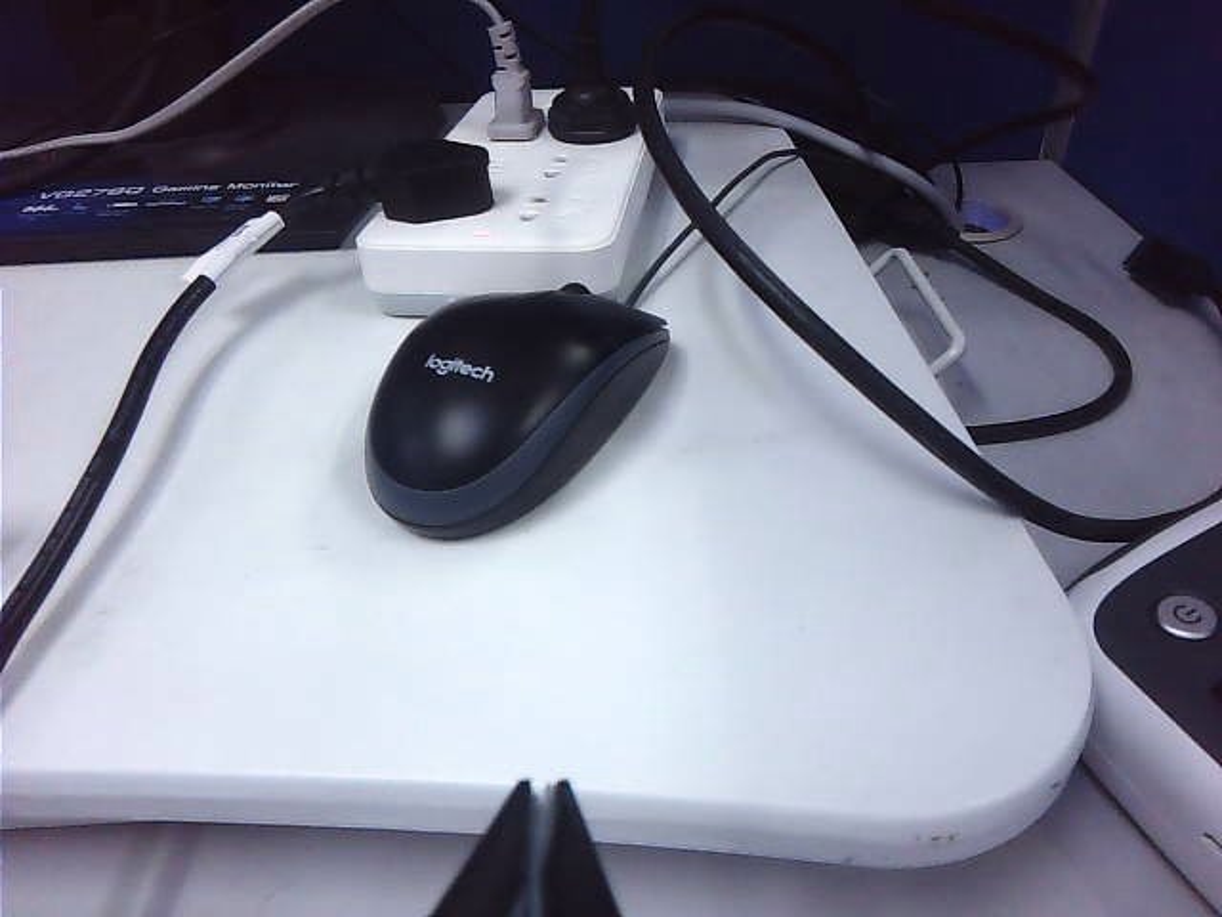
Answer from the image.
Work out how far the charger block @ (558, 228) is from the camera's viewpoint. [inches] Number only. 11.7
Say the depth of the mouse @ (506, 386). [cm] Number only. 21.4
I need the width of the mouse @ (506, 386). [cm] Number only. 5.9
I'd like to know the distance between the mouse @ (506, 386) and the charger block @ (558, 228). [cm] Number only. 10.4
